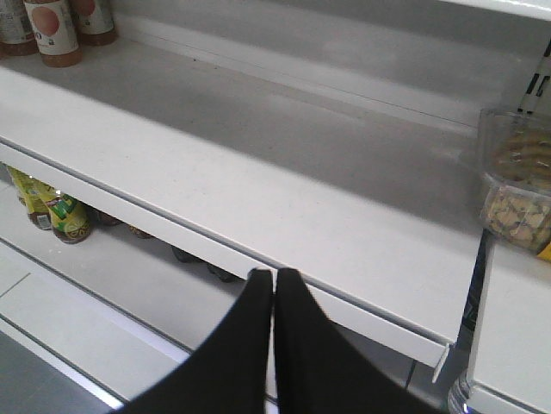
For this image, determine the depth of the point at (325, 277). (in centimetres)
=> 42.3 cm
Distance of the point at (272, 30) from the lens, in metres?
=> 0.681 m
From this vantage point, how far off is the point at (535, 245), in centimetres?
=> 43.4 cm
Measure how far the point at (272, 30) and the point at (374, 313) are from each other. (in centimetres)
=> 47.5 cm
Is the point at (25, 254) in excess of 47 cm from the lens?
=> yes
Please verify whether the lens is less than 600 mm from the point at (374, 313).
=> yes
